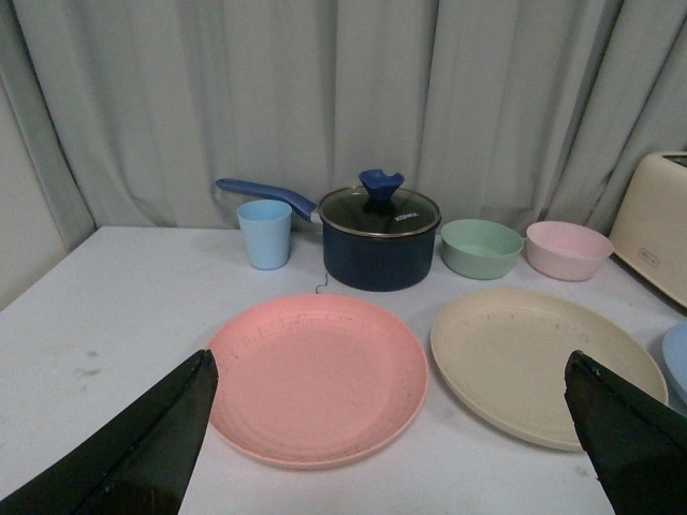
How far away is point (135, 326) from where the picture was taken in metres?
0.52

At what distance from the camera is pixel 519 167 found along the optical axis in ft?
2.15

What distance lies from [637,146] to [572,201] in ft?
0.37

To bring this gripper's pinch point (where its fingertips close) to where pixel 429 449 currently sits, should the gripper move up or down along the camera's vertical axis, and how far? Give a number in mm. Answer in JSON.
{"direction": "down", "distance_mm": 142}

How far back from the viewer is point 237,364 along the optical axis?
1.491 ft

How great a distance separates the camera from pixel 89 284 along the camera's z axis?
589 mm

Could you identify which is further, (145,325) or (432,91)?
(432,91)

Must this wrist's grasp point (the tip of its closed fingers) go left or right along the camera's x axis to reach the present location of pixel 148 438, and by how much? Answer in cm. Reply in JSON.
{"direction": "left", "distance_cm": 4.2}

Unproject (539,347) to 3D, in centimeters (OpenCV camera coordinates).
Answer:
(22.3, 9.5, 48.5)

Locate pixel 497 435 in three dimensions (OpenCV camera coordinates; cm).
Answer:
(14.0, 15.6, 38.7)

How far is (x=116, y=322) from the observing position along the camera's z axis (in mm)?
523

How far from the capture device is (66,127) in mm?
613

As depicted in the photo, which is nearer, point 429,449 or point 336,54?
point 429,449

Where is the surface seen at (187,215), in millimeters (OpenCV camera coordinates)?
(-259, -81, 707)

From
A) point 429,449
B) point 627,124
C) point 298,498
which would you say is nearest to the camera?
point 298,498

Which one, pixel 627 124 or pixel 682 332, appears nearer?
pixel 682 332

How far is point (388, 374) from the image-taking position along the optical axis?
0.45 meters

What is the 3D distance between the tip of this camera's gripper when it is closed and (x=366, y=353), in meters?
0.38

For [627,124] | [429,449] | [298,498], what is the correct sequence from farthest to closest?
[627,124]
[429,449]
[298,498]

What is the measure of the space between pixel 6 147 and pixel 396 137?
1.699ft

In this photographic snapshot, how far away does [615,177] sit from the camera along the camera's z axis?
25.58 inches

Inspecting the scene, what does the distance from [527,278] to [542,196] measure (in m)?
0.14

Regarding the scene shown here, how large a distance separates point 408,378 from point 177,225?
0.49 m

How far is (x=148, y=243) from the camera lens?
0.69 meters

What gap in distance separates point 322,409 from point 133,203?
0.50 metres

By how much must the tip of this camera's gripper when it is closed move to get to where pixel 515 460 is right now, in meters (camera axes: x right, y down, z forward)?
(0.139, 0.148, 0.264)

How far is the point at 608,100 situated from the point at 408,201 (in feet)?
0.99
